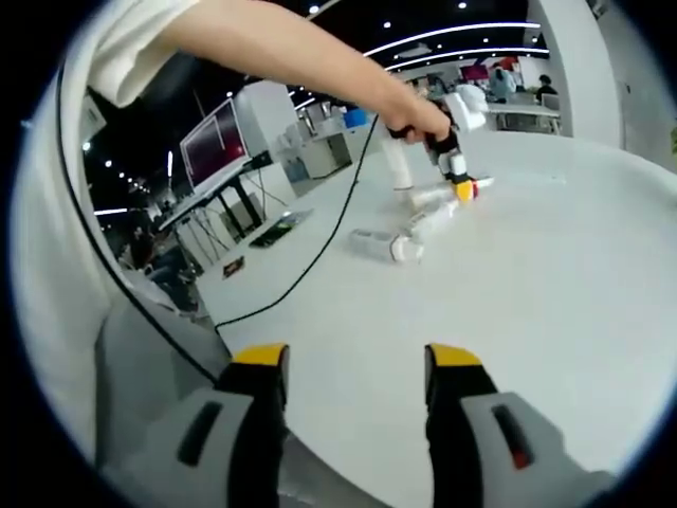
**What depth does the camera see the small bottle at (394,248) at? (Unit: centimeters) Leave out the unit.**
28.9

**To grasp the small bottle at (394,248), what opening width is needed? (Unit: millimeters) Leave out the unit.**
39

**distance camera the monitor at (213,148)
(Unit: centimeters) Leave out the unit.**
63.1

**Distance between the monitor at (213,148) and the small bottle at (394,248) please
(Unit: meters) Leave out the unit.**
0.751

